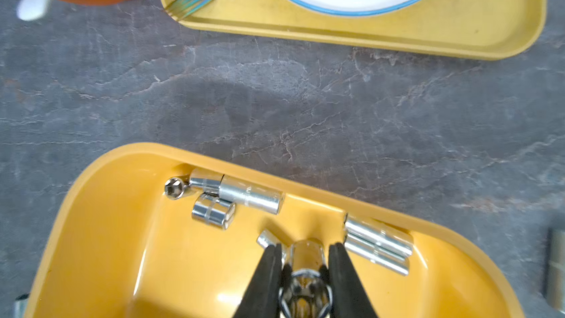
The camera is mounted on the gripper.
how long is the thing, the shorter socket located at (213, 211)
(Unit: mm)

30

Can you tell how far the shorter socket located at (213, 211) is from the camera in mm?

164

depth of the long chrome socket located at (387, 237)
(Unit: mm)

155

